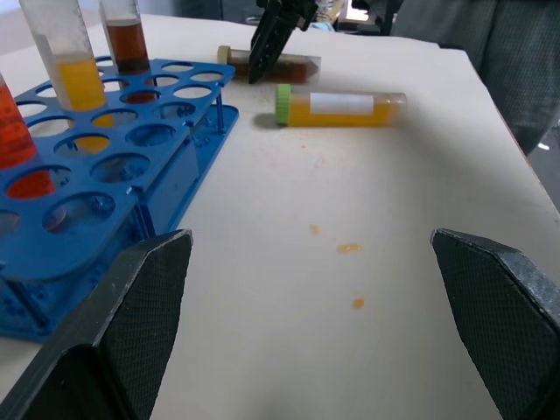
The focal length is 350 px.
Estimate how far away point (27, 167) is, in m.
0.174
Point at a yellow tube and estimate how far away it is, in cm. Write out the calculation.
Pixel: (308, 108)
Opposite edges: (275, 104), (404, 113)
Apparent size = √((404 - 275)² + (113 - 104)²) = 129 px
Actual size ≈ 12.4 cm
Depth = focal length × actual size / apparent size = 350 × 12.4 / 129 = 33.6 cm
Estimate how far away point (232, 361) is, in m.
0.142
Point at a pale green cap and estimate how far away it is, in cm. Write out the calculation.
Pixel: (283, 89)
Opposite edges: (283, 84), (283, 124)
Apparent size = 124 - 84 = 40 px
Actual size ≈ 3.5 cm
Depth = focal length × actual size / apparent size = 350 × 3.5 / 40 = 30.6 cm
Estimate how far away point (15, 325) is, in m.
0.150
